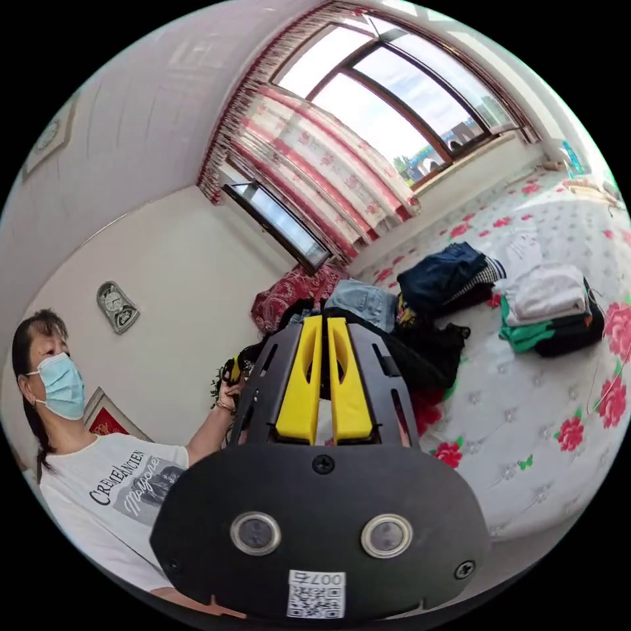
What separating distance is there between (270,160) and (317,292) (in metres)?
1.568

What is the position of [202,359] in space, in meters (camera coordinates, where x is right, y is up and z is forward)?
(-0.980, -0.327, 1.443)

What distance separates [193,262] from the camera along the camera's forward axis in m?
1.657

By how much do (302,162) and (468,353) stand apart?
6.773 feet

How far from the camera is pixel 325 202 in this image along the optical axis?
1.647m

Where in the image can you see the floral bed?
(526, 446)

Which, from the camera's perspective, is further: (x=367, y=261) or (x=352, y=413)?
(x=367, y=261)

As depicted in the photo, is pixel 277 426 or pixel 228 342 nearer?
pixel 277 426

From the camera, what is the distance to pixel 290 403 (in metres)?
0.067

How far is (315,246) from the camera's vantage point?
1.992 meters

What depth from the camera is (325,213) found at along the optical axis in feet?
5.628

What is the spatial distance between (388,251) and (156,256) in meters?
2.407

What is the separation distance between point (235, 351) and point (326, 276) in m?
1.214

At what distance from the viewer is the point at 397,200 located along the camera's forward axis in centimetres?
137.8

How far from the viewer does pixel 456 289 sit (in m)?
0.558

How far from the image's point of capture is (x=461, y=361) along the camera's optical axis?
48.3 centimetres

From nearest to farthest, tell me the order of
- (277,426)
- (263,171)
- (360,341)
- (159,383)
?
(277,426), (360,341), (159,383), (263,171)

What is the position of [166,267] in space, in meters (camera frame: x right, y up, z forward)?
(-1.487, 0.547, 1.471)
